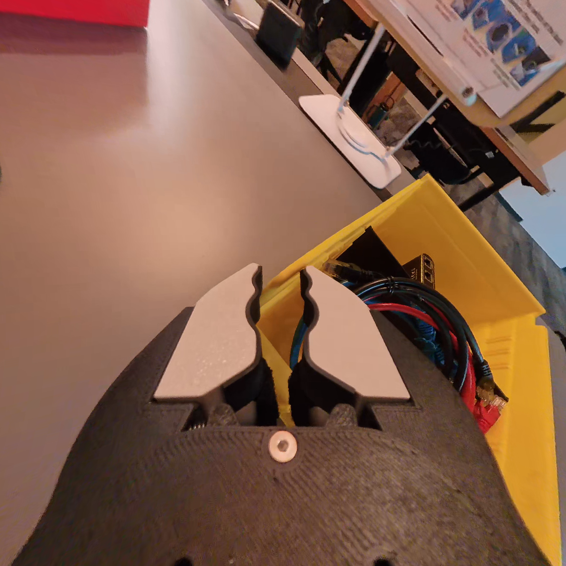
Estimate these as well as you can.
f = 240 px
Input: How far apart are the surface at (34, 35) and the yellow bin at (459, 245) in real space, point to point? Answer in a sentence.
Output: The surface at (34, 35) and the yellow bin at (459, 245) sit about 504 mm from each other.
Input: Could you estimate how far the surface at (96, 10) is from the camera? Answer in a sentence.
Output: From the viewpoint of this photo, the surface at (96, 10) is 269 mm away.
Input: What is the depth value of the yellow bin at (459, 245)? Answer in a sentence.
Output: The estimated depth of the yellow bin at (459, 245) from the camera is 288 mm.
